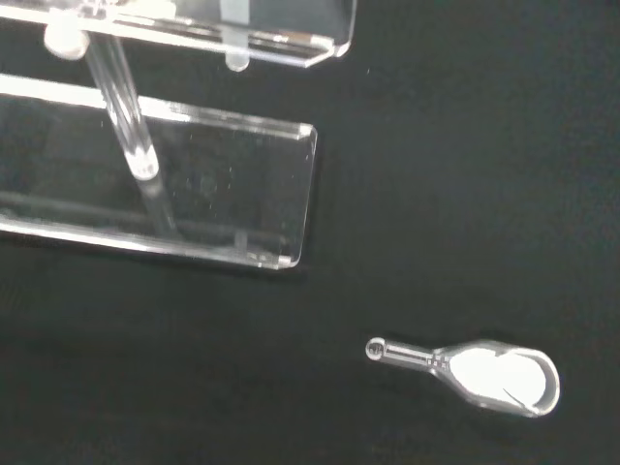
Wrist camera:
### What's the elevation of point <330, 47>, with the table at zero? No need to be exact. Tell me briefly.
It's 19 centimetres up.

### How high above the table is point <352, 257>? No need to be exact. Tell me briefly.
Its height is 0 centimetres.

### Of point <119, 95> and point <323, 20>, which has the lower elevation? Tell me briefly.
Point <119, 95> is lower.

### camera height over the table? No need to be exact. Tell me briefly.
It's 33 centimetres up.

